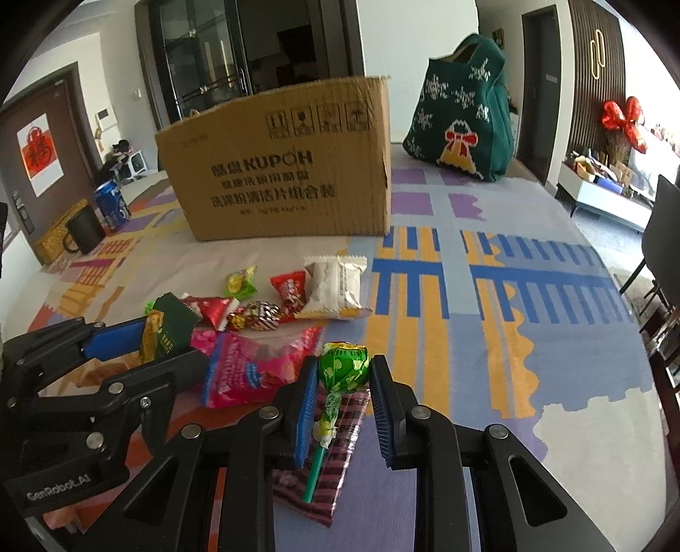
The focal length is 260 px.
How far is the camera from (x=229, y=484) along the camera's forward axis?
46 millimetres

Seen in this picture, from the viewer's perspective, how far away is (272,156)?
0.197 metres

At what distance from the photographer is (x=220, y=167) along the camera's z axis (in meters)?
0.208

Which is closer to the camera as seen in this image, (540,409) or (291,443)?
(291,443)

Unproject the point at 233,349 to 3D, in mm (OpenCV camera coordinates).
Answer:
(-70, 36, 154)

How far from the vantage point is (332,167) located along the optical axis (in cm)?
20.1

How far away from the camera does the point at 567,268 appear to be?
19.5 cm

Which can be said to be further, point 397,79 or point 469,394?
point 397,79

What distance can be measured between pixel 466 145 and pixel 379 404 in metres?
0.362

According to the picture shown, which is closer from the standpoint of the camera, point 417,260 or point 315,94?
point 315,94

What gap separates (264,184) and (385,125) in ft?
0.391

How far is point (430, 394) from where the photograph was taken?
14.2 cm

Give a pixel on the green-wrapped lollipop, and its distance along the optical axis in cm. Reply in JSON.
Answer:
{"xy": [344, 367], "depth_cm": 10.5}

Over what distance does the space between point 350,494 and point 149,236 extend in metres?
0.443

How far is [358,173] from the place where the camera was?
20.1 centimetres

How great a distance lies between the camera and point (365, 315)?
0.173m

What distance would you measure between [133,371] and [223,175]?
0.201 m

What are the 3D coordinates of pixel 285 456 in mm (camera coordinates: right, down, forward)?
(-16, 46, 62)
